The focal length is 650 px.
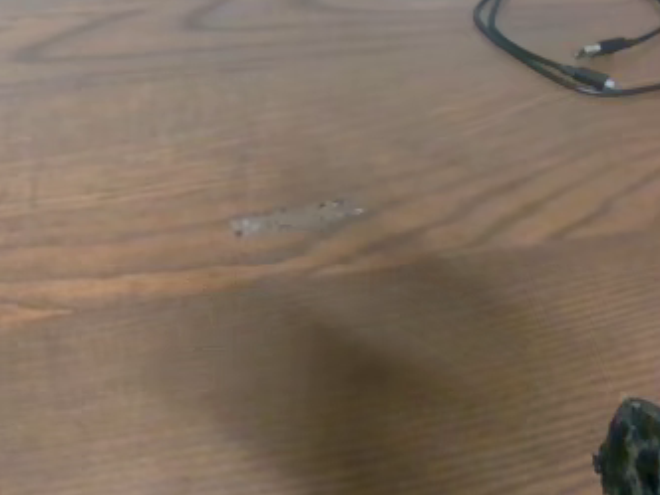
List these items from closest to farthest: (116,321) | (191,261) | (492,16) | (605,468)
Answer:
(605,468) < (116,321) < (191,261) < (492,16)

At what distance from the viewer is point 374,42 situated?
0.502 metres

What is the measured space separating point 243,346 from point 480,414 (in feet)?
0.414

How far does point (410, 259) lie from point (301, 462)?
0.135 metres

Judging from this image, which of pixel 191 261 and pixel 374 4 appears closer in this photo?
pixel 191 261

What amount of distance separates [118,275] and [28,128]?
0.501 feet

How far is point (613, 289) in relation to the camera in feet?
1.240

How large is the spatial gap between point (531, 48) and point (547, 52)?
0.012m

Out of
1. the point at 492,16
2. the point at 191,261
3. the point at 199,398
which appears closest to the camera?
the point at 199,398

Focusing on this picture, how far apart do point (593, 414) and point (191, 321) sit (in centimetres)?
21.3

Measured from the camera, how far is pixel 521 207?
0.410 m

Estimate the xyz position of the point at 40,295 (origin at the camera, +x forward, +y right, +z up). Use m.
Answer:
(0.363, -0.169, -0.028)

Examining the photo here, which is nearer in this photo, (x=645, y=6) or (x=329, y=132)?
(x=329, y=132)

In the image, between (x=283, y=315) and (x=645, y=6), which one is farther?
(x=645, y=6)

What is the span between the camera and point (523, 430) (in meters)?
0.328

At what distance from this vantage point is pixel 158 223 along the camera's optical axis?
1.296 ft

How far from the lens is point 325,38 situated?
0.503m

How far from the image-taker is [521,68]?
48.7cm

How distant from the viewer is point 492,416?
33.2cm

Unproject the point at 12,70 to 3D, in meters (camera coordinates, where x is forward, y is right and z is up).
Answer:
(0.477, -0.247, 0.138)

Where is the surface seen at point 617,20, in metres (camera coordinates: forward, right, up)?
(0.521, 0.222, 0.177)

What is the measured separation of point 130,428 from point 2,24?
1.239 feet

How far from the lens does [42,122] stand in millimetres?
445
